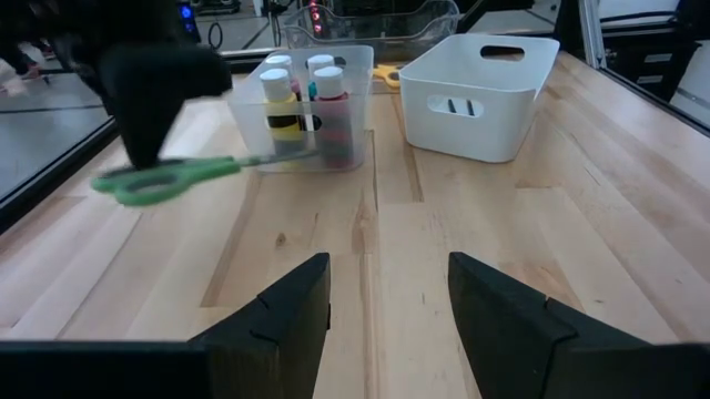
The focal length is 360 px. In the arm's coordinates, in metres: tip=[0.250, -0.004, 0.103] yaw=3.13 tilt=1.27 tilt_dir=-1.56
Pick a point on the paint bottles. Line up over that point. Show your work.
Paint bottles: at (332, 115)
Spot straight below the gripper: below the image
Error right in the image ≈ -0.041 m
Error up in the image ≈ 0.250 m
Image right, in the arm's axes = (cos(yaw), sin(yaw)) = (cos(3.13), sin(3.13)) = (-1.000, 0.012)
Image up, in the arm's axes = (-sin(yaw), cos(yaw)) = (-0.012, -1.000)
Move = error right * image right + error up * image up = -0.041 * (-1.000, 0.012) + 0.250 * (-0.012, -1.000) = (0.038, -0.250) m
Target = tip + move = (0.250, -0.004) + (0.038, -0.250) = (0.288, -0.254) m
Distance to move = sqrt(0.038^2 + (-0.250)^2) = 0.253 m
Lined up to begin with (within 0.02 m)? 0.253 >= 0.02, so no
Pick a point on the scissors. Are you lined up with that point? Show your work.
Scissors: at (166, 178)
Spot straight below the gripper: below the image
Error right in the image ≈ -0.138 m
Error up in the image ≈ 0.118 m
Image right, in the arm's axes = (cos(yaw), sin(yaw)) = (cos(3.13), sin(3.13)) = (-1.000, 0.012)
Image up, in the arm's axes = (-sin(yaw), cos(yaw)) = (-0.012, -1.000)
Move = error right * image right + error up * image up = -0.138 * (-1.000, 0.012) + 0.118 * (-0.012, -1.000) = (0.137, -0.120) m
Target = tip + move = (0.250, -0.004) + (0.137, -0.120) = (0.387, -0.124) m
Distance to move = sqrt(0.137^2 + (-0.120)^2) = 0.182 m
Lined up (within 0.02 m)? 0.182 >= 0.02, so no
